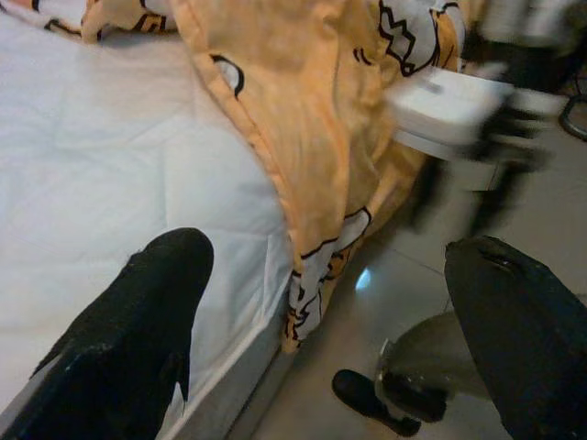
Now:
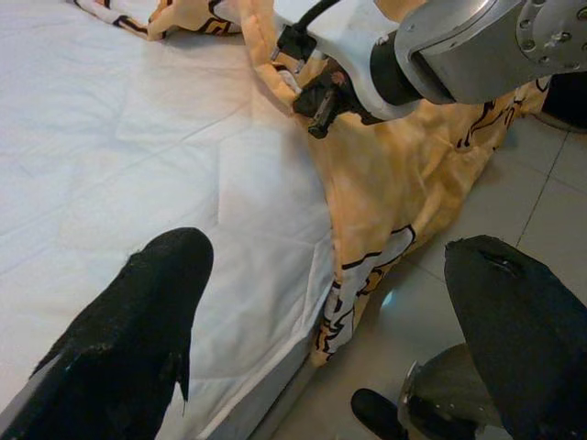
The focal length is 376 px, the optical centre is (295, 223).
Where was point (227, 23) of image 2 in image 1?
[162, 18]
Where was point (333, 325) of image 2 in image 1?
[299, 314]
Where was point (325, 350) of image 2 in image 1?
[294, 338]
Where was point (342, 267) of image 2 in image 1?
[301, 256]
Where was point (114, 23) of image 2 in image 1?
[45, 27]
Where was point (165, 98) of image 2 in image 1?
[105, 103]
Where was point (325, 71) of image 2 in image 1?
moved
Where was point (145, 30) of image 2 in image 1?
[79, 33]
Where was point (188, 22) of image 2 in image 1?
[122, 20]
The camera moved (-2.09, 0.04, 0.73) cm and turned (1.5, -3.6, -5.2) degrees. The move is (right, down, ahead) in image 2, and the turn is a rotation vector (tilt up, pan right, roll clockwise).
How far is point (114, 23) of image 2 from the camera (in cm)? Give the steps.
Match in image 1: (45, 27)
Lens distortion: small
Without the rotation = (45, 27) rotated by (-1.5, 3.6, 5.2) degrees = (98, 27)
Parallax in x = 98 - 114 = -16 px
Pixels from centre = 98 - 295 = -197 px
Depth = (focal length * move right - pixels from centre * move ahead) / parallax = (376 * (-2.09) - (-197) * 0.73) / (-16) = (-785.84 - (-143.81)) / (-16) = -642.03 / (-16) = 40.1 cm
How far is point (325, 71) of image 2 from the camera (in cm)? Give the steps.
Match in image 1: it moved, so can't triangulate
Depth: about 25.6 cm
